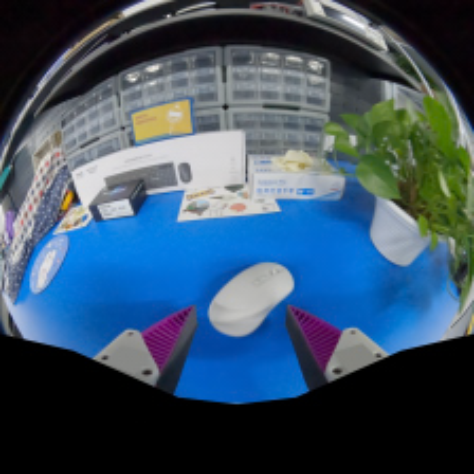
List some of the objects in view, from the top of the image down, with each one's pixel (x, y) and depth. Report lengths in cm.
1. yellow box: [170, 119], 32.7 cm
2. clear plastic drawer cabinet: [212, 119], 39.1 cm
3. clear plastic drawer cabinet: [267, 132], 42.4 cm
4. clear plastic drawer cabinet: [113, 142], 38.7 cm
5. blue and white box: [265, 178], 36.5 cm
6. small black box: [121, 199], 35.1 cm
7. sticker sheet: [227, 202], 39.8 cm
8. white computer mouse: [238, 310], 19.6 cm

